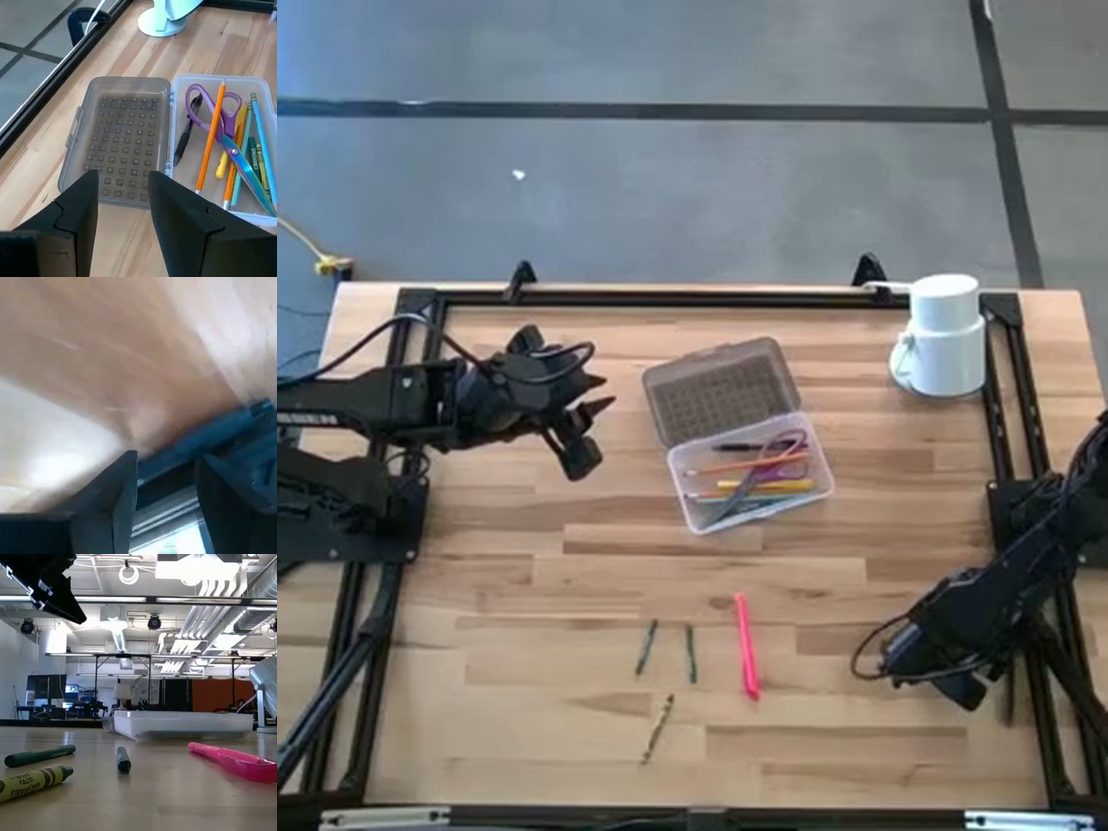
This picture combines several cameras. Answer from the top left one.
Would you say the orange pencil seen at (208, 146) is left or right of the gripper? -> right
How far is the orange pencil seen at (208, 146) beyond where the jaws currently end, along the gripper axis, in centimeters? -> ~21.0 centimeters
